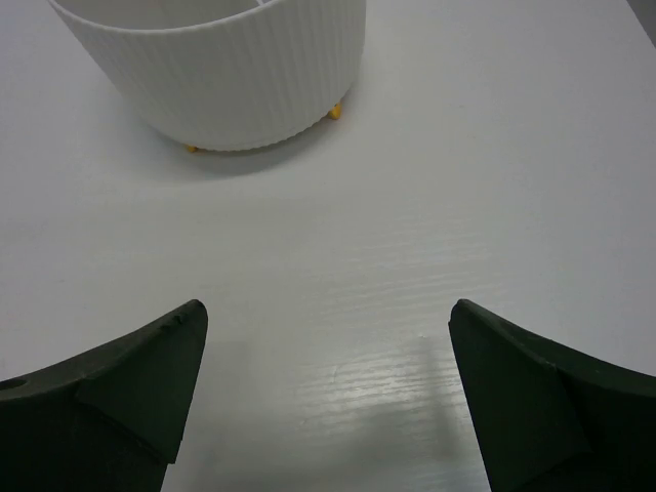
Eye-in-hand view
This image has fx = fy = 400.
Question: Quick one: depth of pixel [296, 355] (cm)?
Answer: 19.2 cm.

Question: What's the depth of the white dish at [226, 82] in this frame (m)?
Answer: 0.182 m.

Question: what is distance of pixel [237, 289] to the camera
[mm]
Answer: 208 mm.

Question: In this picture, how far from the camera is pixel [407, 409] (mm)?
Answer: 178 mm.

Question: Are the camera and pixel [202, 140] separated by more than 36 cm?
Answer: No.

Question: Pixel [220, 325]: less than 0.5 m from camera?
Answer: Yes.

